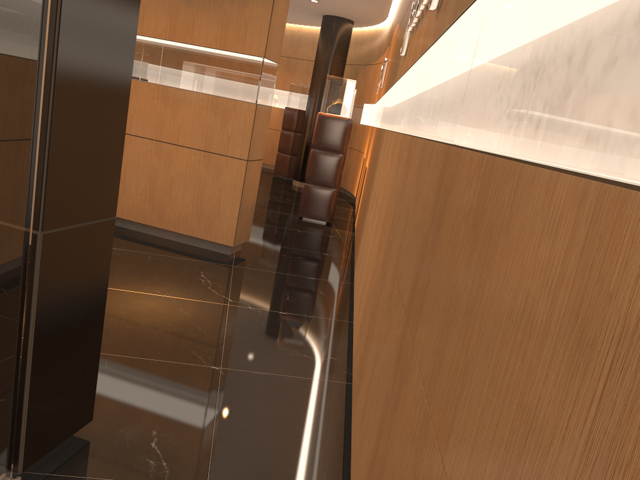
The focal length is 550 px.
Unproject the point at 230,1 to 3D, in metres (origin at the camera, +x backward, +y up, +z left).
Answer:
(-4.88, 2.10, 0.79)

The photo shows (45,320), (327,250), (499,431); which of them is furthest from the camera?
(327,250)

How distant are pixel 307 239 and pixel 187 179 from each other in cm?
188

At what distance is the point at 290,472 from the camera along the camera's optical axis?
7.63ft

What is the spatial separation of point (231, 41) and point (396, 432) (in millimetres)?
4297

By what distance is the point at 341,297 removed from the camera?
15.5ft

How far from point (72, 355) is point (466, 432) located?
1.69m

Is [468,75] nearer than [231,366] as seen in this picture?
Yes

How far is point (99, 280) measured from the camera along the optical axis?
2121 millimetres

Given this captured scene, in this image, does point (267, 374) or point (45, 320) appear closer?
point (45, 320)

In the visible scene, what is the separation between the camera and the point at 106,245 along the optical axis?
211 centimetres

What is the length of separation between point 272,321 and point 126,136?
2622 mm

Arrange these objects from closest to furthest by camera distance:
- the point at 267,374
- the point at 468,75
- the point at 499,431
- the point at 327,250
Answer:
the point at 499,431, the point at 468,75, the point at 267,374, the point at 327,250

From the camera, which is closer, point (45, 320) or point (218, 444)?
point (45, 320)

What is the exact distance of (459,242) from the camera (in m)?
1.14

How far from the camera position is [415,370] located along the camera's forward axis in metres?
1.33

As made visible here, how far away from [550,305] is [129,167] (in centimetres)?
527

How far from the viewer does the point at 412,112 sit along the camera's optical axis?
9.03 feet

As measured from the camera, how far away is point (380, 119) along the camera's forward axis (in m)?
6.35

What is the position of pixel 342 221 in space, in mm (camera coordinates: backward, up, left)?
(-8294, 276, -332)

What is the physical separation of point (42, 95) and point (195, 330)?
2.12 metres

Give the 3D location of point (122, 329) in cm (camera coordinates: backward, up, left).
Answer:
(-334, -54, 119)

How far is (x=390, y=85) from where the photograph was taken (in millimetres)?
5647
